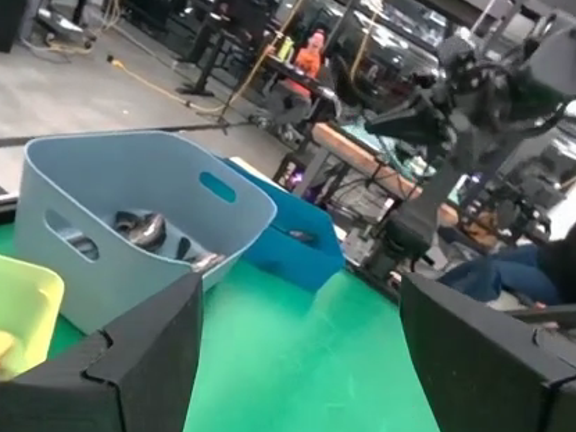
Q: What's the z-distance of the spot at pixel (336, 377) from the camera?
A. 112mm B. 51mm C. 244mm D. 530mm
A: D
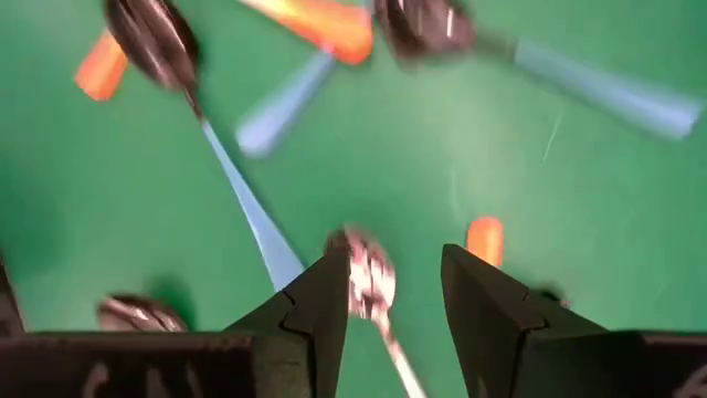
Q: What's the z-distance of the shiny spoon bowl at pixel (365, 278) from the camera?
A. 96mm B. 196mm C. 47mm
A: B
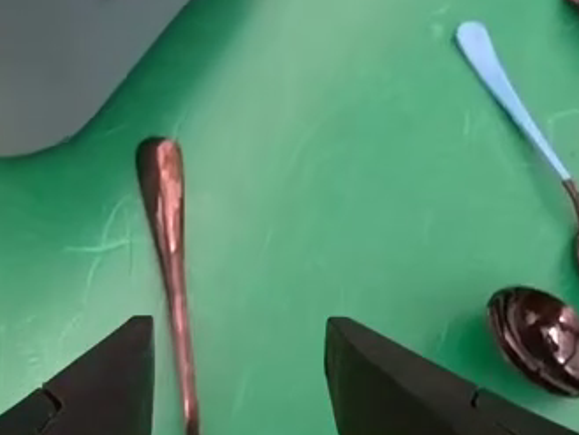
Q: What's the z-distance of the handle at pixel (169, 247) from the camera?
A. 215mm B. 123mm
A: A
